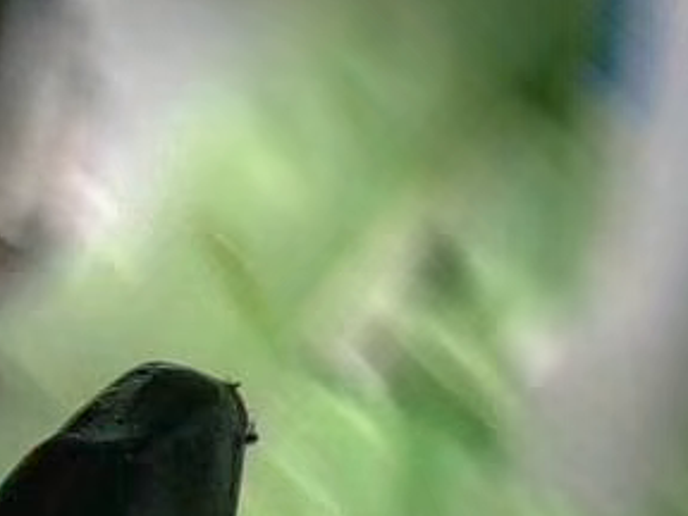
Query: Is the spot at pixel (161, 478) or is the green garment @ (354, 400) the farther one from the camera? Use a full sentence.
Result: Of the spot at pixel (161, 478) and the green garment @ (354, 400), the one farther from the camera is the green garment @ (354, 400).
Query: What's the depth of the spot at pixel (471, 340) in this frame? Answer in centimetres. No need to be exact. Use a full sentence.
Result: From the viewpoint of this photo, the spot at pixel (471, 340) is 33 centimetres away.
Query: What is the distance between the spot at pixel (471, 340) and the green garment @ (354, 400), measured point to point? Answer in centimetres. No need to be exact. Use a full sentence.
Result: The actual distance between the spot at pixel (471, 340) and the green garment @ (354, 400) is close to 5 centimetres.
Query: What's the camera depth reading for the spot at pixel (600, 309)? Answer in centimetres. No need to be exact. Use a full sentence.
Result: The range from the camera to the spot at pixel (600, 309) is 30 centimetres.
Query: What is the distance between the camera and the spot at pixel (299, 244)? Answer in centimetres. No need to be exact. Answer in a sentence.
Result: The distance between the camera and the spot at pixel (299, 244) comes out to 32 centimetres.
